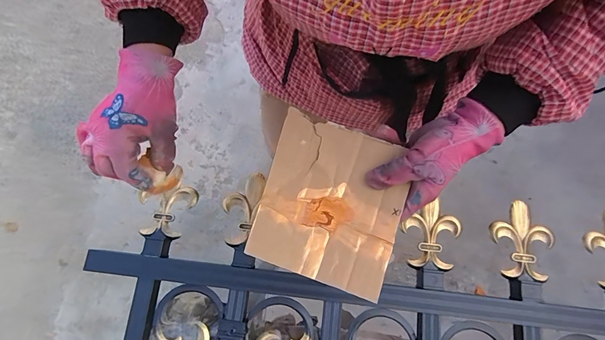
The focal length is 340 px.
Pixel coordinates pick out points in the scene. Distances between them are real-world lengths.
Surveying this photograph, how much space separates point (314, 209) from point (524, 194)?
1.211 meters

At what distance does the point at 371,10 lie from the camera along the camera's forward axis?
0.244 metres

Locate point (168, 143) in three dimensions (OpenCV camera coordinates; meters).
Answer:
(-0.141, -0.028, 0.355)

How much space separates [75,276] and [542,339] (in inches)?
53.06

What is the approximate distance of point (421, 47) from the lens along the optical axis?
282 millimetres

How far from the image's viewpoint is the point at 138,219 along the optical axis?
1255 millimetres

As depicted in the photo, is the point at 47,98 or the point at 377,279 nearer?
the point at 377,279

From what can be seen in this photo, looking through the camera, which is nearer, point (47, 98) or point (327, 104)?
point (327, 104)

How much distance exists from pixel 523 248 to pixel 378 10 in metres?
0.426

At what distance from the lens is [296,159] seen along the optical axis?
0.351 m

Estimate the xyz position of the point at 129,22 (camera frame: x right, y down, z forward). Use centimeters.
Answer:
(-17.7, -15.2, 34.6)

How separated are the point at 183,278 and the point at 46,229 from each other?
1.066 meters

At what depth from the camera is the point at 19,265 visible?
1196 mm

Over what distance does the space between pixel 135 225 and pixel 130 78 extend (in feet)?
3.490

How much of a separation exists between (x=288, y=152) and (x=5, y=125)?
4.960 feet

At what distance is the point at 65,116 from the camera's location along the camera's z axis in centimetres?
133.4

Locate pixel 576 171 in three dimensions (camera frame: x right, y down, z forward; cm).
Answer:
(101.2, 0.4, 124.6)

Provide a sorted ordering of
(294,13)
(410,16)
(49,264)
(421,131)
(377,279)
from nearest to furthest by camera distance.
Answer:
(410,16), (294,13), (377,279), (421,131), (49,264)

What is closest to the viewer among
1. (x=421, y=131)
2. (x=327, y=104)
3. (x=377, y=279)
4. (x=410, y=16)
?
(x=410, y=16)

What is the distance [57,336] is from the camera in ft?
3.654

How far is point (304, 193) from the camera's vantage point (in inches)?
13.69

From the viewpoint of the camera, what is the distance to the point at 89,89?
4.542ft

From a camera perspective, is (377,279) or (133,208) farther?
(133,208)
